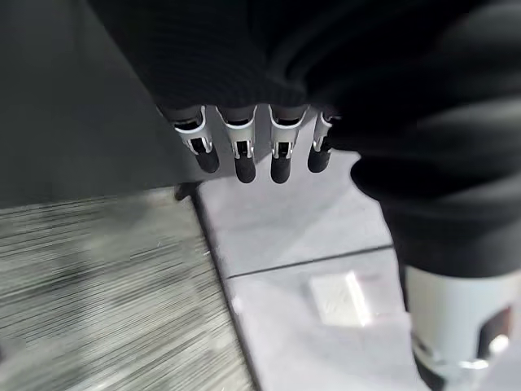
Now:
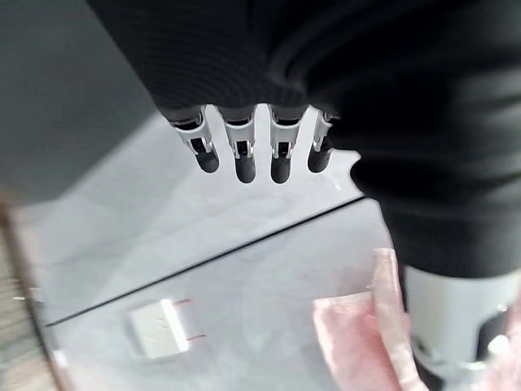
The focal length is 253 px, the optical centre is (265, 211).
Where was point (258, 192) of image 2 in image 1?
hidden
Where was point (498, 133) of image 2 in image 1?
on the gripper
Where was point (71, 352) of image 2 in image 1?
[248, 301]
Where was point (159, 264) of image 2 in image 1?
[341, 239]
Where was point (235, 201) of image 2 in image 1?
hidden
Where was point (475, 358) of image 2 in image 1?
on the gripper
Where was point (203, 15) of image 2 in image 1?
on the gripper
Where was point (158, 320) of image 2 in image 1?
[337, 290]
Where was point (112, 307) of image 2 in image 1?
[289, 271]
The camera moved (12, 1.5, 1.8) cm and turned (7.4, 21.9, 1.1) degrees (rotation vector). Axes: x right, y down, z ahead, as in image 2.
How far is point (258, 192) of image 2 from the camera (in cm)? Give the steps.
Same point in image 1: hidden, so can't triangulate
Depth ≈ 30.1 cm
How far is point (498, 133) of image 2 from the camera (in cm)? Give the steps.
Same point in image 1: it moves with the camera, so can't triangulate
Depth ≈ 4.7 cm
